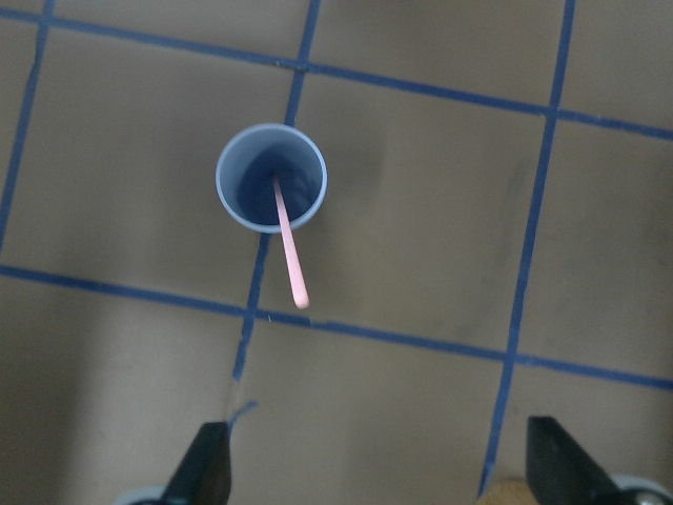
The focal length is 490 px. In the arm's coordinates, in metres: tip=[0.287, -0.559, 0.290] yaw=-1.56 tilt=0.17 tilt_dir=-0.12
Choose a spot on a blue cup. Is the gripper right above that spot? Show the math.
Blue cup: at (269, 149)
Where the gripper would land: (346, 340)
Gap right in the image: about -0.062 m
Gap up in the image: about 0.164 m
Image right, in the arm's axes = (cos(yaw), sin(yaw)) = (cos(-1.56), sin(-1.56)) = (0.011, -1.000)
Image up, in the arm's axes = (-sin(yaw), cos(yaw)) = (1.000, 0.011)
Move = gap right * image right + gap up * image up = -0.062 * (0.011, -1.000) + 0.164 * (1.000, 0.011) = (0.163, 0.064) m
Target = tip + move = (0.287, -0.559) + (0.163, 0.064) = (0.450, -0.495) m
Distance to move = sqrt(0.163^2 + 0.064^2) = 0.175 m
Lined up (within 0.02 m)? 0.175 >= 0.02, so no
